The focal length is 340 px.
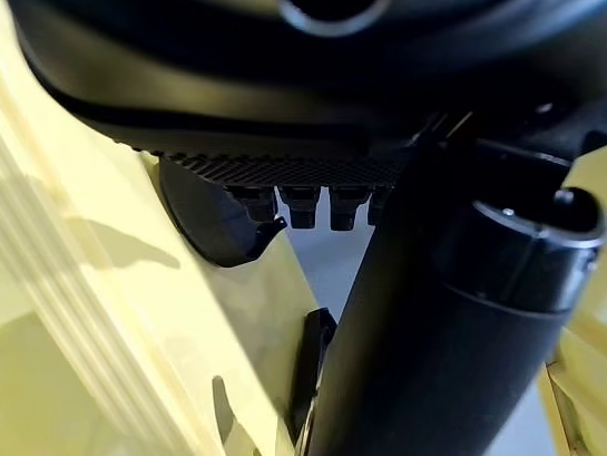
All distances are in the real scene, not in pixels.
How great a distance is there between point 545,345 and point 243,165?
6.5cm

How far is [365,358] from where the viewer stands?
0.202 ft

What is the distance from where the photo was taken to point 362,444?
0.213 ft

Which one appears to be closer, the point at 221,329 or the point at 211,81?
the point at 211,81

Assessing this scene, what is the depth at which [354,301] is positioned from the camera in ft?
0.217

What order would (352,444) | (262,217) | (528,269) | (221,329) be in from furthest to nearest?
(221,329), (262,217), (352,444), (528,269)

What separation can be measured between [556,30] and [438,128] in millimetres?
17

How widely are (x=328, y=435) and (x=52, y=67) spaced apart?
83mm

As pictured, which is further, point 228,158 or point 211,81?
point 228,158

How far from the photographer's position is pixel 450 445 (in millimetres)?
57

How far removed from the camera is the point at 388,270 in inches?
2.25

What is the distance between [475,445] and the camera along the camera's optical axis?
5.7cm

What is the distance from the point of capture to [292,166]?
0.232 feet

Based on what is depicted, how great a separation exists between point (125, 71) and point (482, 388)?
0.072 m

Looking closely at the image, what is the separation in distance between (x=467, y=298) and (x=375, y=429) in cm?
3.3

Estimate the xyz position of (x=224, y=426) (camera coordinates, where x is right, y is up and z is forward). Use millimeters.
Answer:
(-53, -135, 226)

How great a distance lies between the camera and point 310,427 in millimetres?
84

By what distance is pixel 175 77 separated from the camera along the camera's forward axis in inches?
1.94

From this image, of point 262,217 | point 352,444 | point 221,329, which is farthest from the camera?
point 221,329

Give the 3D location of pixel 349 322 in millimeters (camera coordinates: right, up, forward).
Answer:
(10, -20, 68)

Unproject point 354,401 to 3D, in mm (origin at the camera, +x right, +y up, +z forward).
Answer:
(10, -35, 65)

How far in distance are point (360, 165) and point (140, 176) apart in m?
0.254
